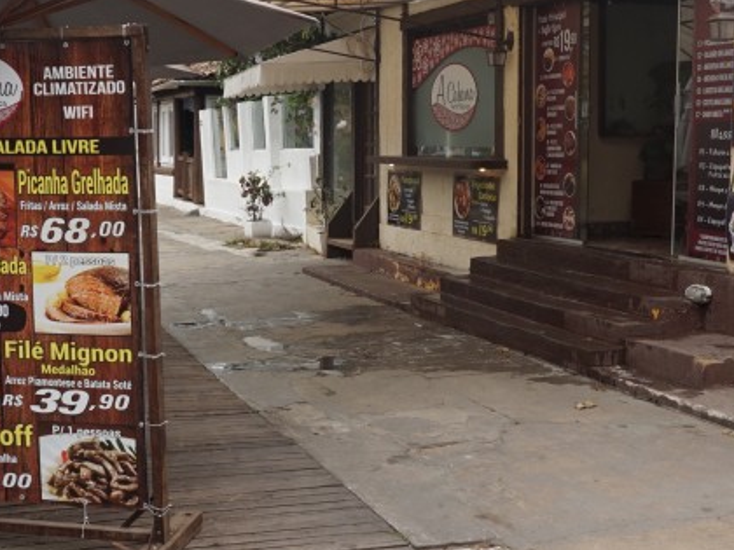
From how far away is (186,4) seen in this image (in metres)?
5.39

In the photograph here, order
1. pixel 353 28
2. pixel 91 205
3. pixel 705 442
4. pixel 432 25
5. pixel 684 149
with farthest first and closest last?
pixel 353 28 → pixel 432 25 → pixel 684 149 → pixel 705 442 → pixel 91 205

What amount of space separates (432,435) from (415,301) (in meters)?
4.71

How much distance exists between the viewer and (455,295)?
11.3 m

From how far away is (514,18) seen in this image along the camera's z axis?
1136 centimetres

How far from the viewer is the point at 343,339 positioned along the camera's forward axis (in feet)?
33.7

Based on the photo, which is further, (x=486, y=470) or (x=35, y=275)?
(x=486, y=470)

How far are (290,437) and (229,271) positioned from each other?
8907 millimetres

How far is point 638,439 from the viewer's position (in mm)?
6774

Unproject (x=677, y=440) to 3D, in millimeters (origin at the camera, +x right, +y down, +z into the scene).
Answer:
(1753, 942, 6715)

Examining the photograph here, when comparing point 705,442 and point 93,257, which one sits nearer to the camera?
point 93,257

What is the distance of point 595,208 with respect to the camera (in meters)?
11.4

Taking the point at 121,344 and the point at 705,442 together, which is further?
the point at 705,442

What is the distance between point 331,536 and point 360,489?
0.72m

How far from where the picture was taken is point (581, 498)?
5696mm

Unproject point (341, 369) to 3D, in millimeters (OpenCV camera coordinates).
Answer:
(-201, 727, 8956)

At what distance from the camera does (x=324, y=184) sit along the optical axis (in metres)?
17.5

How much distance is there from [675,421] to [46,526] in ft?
12.9

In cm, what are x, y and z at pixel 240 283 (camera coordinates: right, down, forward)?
(-157, 11, 1430)

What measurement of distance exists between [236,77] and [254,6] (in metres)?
11.1

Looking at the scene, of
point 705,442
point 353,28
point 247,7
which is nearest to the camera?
point 247,7

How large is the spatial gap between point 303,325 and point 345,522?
581cm

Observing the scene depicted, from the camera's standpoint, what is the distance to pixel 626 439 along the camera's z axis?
22.2 feet
